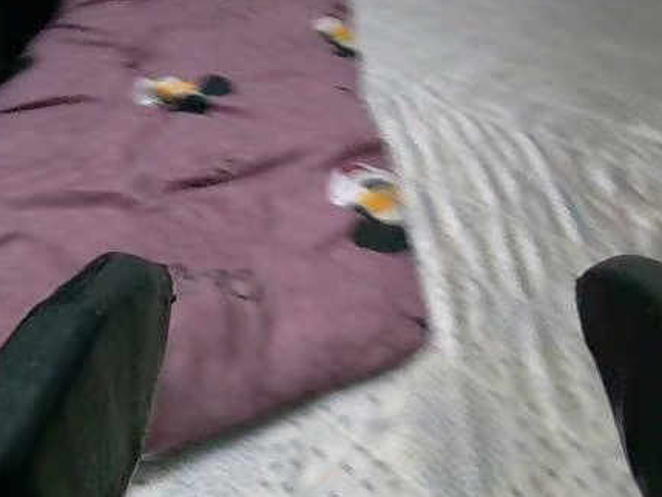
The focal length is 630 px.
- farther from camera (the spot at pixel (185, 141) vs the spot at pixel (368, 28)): spot at pixel (368, 28)
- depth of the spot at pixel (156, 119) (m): 0.725
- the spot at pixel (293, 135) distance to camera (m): 0.685
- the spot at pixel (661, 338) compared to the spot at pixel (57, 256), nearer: spot at pixel (661, 338)
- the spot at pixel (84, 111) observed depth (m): 0.752
